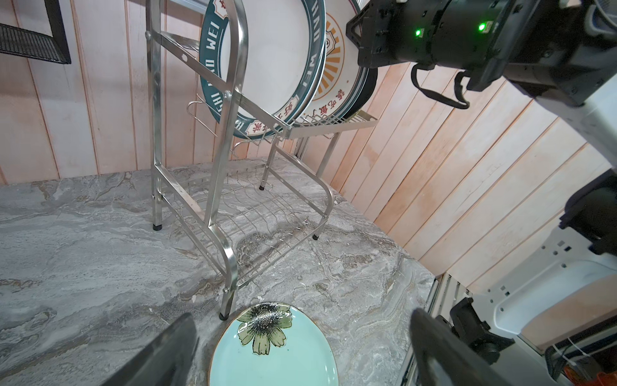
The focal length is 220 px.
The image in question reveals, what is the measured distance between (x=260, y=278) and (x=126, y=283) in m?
0.222

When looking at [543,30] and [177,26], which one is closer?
[543,30]

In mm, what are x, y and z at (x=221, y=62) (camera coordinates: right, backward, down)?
(-117, -309, -180)

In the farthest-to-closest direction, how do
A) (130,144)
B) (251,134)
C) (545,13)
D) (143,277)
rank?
1. (130,144)
2. (143,277)
3. (251,134)
4. (545,13)

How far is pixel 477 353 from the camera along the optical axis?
0.381 meters

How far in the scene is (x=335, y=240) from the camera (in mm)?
620

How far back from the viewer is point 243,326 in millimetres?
355

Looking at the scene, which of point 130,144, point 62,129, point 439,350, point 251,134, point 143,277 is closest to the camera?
point 439,350

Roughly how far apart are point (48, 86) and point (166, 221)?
0.297 meters

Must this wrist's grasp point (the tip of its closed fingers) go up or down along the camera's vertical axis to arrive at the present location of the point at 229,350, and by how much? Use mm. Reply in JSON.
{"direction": "down", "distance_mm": 165}

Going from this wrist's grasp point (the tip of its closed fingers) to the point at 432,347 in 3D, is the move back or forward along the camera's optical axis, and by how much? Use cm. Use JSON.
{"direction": "back", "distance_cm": 1.7}

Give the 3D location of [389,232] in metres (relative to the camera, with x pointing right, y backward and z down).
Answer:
(0.325, -0.814, 0.123)

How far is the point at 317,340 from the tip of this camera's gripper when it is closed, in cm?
34.0

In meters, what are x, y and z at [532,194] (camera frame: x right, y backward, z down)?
(0.601, -0.565, -0.007)

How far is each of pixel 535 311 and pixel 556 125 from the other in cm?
44.5

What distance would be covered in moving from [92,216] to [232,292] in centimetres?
32.5

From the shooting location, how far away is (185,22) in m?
0.476

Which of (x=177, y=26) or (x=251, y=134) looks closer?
(x=251, y=134)

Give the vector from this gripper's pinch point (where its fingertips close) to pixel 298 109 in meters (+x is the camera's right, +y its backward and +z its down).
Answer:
(-0.005, -0.147, -0.142)

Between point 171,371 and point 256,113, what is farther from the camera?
point 256,113

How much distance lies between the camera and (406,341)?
1.523 feet

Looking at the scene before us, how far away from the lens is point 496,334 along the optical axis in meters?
0.370

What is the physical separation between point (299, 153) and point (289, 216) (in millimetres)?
443

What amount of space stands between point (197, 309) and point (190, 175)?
36.1 cm

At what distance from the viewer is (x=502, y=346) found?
377mm

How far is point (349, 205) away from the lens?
0.800 m

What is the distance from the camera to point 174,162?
620 millimetres
